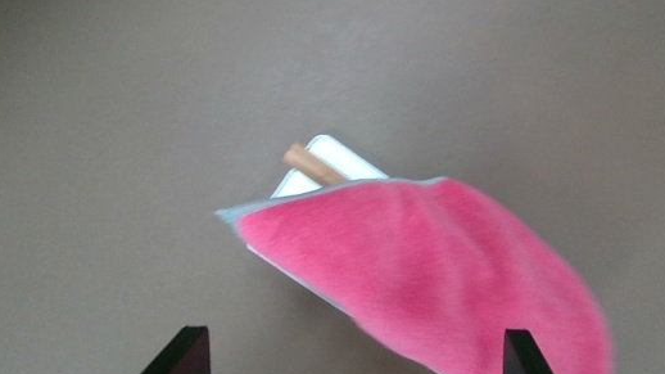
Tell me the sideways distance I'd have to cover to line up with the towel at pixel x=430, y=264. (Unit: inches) That's 1.3 inches to the right.
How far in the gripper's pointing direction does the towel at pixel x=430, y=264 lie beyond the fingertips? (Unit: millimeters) That'd be 108 millimeters.
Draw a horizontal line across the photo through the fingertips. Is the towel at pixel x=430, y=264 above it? Yes.
